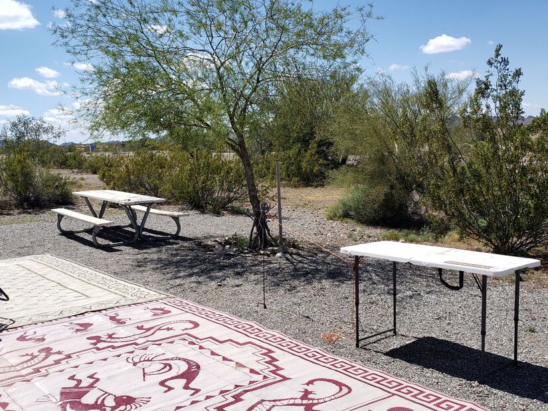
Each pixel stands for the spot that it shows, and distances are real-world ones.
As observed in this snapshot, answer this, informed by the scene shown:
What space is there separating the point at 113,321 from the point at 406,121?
6.93m

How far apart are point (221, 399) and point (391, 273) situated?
4.38m

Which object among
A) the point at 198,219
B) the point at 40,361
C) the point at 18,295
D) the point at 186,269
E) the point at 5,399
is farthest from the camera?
the point at 198,219

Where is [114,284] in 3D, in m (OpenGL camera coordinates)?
(-1.96, -0.97, -7.16)

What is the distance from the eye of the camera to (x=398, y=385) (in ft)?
13.2

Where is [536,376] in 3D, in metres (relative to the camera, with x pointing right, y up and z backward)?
(1.84, -1.20, -4.25)

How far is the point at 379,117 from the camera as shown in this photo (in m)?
14.9

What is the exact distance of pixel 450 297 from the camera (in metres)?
6.50

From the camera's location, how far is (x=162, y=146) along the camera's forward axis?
10596 mm

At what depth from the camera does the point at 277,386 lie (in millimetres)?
3987

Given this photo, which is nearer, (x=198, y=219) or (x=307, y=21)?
(x=307, y=21)

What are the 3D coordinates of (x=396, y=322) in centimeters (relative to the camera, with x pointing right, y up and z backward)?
(114, -109, -560)

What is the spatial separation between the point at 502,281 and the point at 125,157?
1268cm

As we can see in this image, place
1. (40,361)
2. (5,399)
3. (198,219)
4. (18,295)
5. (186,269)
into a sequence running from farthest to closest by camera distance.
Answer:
(198,219)
(186,269)
(18,295)
(40,361)
(5,399)

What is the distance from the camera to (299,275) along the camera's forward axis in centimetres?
773

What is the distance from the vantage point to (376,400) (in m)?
3.74

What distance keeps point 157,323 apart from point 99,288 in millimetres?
1723

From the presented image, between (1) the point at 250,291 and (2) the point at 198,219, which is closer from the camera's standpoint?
(1) the point at 250,291

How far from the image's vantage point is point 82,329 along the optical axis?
5.28 meters

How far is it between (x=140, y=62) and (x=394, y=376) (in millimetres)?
6180

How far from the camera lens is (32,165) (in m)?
15.8

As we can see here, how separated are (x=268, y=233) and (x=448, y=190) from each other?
279cm

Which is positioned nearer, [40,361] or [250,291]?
[40,361]
